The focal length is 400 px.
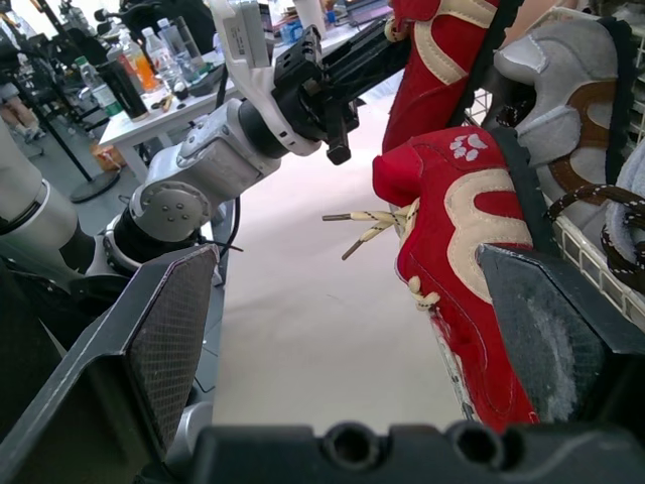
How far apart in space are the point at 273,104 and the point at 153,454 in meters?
0.225

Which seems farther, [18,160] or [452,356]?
[18,160]

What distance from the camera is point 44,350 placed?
264 millimetres

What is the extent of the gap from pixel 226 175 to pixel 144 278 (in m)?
0.228

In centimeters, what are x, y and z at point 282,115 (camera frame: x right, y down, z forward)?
(-2.5, -8.2, 25.9)

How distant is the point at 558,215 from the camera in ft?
0.537

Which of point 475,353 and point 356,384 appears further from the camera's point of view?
point 356,384

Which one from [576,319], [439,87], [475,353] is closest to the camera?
[576,319]

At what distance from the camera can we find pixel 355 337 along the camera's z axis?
33.4 centimetres

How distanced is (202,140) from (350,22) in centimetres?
90.3

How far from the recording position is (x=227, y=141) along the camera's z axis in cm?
28.0

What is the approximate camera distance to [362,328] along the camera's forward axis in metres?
0.339

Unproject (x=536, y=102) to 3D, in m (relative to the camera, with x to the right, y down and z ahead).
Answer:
(0.107, -0.068, 0.192)

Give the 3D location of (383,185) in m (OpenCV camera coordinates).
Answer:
(0.032, -0.028, 0.201)

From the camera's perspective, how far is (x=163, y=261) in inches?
3.21

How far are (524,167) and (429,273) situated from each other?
0.204ft

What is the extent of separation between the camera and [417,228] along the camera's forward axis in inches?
7.14

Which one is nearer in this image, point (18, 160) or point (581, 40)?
point (581, 40)

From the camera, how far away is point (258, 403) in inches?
12.47

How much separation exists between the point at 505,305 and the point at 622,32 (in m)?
0.177

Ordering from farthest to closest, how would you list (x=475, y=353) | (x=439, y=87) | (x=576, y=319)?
(x=439, y=87) > (x=475, y=353) > (x=576, y=319)

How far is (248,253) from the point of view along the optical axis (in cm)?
47.8
